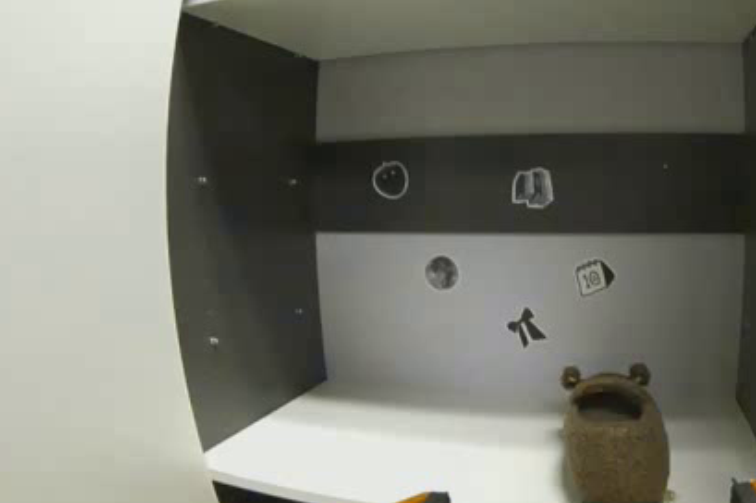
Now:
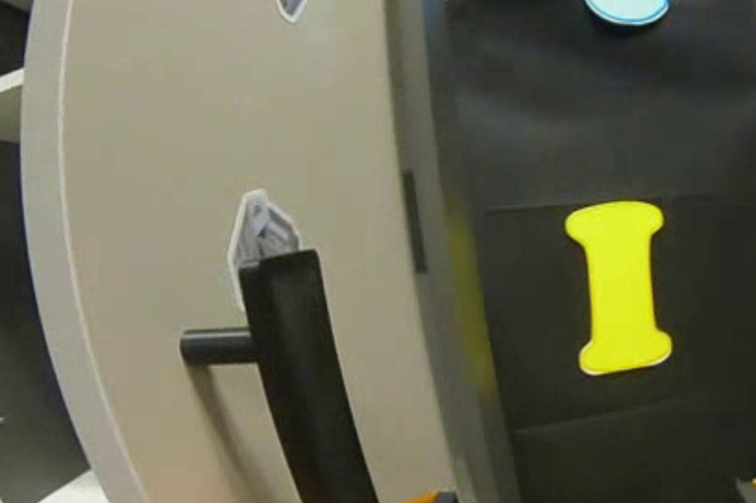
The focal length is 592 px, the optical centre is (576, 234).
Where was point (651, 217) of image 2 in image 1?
out of view
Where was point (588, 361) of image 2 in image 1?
out of view
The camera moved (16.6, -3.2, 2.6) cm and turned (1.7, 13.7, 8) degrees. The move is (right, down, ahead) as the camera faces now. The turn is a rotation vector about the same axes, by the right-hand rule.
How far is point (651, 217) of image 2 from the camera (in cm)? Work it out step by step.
Same point in image 1: out of view, so can't triangulate
Estimated depth ≈ 96.5 cm
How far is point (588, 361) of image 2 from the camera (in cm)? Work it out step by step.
Same point in image 1: out of view, so can't triangulate
Estimated depth ≈ 93.8 cm
